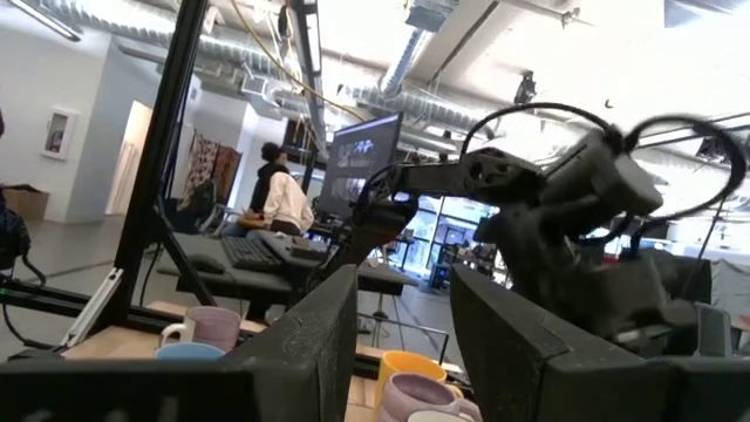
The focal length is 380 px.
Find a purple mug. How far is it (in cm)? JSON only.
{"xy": [209, 326], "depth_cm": 58.4}
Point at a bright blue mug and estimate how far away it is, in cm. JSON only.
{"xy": [178, 351], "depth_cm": 49.0}
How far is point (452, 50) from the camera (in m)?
3.79
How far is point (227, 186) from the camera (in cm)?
515.6
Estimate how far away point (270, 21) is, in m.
3.83
